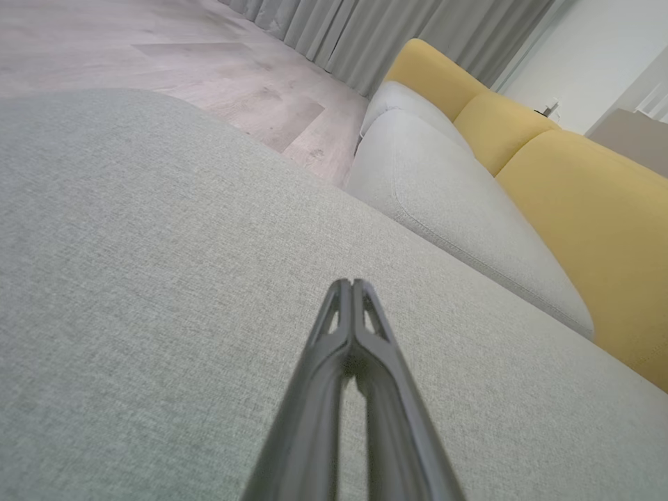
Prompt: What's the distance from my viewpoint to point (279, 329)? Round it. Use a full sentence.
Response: The distance between the lens and point (279, 329) is 19 cm.

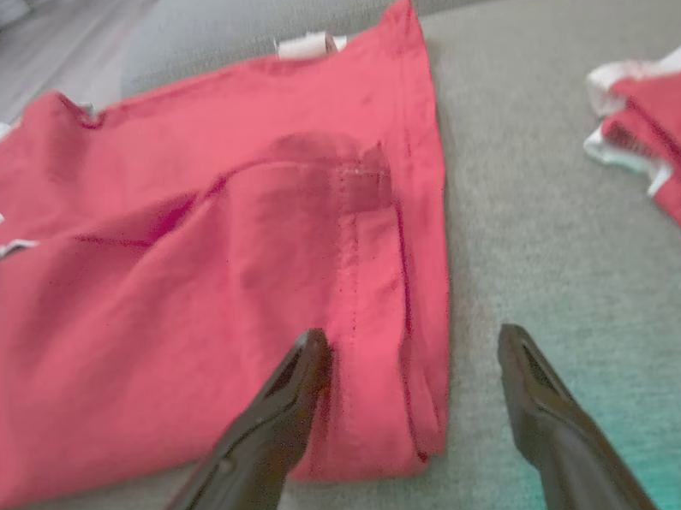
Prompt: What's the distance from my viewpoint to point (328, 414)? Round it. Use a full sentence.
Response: The distance between the lens and point (328, 414) is 10 cm.

